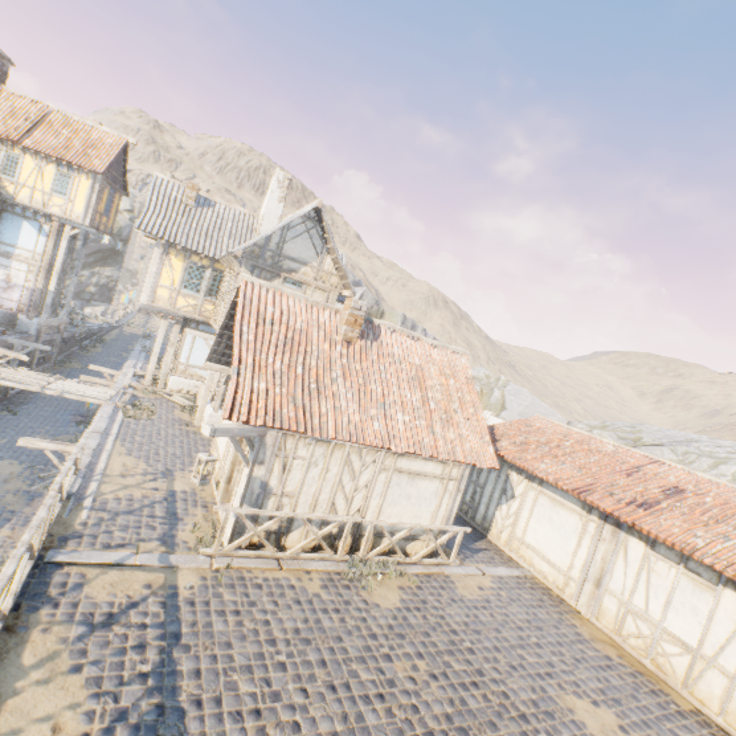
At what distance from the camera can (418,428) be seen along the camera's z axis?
1138cm

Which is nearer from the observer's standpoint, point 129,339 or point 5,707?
point 5,707

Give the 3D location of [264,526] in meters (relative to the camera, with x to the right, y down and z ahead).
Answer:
(-2.25, 3.45, 9.26)

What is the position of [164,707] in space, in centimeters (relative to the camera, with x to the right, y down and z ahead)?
(-263, 440, 553)

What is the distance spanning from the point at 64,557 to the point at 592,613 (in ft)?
40.3

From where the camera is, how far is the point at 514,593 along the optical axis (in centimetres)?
1141

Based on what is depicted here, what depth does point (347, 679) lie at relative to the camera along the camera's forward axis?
270 inches

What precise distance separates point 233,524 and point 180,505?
92.5 inches

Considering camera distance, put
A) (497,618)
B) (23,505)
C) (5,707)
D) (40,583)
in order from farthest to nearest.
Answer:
(23,505), (497,618), (40,583), (5,707)

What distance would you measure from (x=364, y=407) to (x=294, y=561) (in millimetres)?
3921

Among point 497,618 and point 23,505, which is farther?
point 23,505

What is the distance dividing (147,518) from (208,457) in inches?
124

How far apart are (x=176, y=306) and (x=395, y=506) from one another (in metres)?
14.5

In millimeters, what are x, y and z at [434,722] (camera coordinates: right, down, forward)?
(1042, 5489, 6537)

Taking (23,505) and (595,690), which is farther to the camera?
(23,505)

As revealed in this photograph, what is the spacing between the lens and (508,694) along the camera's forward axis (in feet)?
24.9

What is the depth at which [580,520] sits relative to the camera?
39.7 feet

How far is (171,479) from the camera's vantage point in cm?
1198

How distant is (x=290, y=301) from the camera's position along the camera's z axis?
11.6 meters

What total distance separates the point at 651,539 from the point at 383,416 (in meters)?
7.27

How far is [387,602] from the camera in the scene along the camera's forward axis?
9.25 metres

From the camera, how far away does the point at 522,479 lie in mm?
14169

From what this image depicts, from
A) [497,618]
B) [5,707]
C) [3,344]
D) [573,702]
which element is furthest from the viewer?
[3,344]
